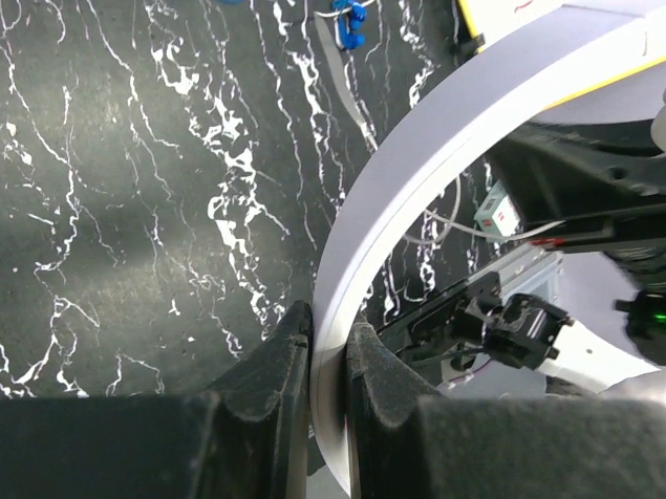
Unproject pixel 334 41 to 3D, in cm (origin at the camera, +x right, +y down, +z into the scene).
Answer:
(0.1, -21.9, 47.7)

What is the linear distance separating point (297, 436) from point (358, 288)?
0.115ft

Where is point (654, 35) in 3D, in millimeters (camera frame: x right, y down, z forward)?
(55, -36, 76)

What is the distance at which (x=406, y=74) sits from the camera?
54.5cm

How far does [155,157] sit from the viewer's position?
0.38 m

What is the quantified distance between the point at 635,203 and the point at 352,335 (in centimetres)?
21.8

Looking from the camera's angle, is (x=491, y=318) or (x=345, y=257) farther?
(x=491, y=318)

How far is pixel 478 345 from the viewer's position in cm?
60.6

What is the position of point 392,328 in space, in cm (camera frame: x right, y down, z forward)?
(7.7, 10.2, 58.2)

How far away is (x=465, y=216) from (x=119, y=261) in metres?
0.46

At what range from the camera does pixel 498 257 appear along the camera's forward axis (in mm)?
708

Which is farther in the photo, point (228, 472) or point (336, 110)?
point (336, 110)

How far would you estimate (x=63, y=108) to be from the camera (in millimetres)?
339

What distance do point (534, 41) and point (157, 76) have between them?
0.36m

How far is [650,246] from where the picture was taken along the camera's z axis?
0.838ft

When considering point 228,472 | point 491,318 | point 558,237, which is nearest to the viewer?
point 228,472

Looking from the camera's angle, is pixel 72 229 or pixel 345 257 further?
pixel 72 229

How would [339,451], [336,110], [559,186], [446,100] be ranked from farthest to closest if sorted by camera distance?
[336,110], [559,186], [339,451], [446,100]

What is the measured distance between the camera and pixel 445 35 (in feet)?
1.89

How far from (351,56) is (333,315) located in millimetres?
451

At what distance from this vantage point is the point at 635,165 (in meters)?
0.24

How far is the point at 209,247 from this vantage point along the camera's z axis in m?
0.42

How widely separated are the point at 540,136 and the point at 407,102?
0.32m
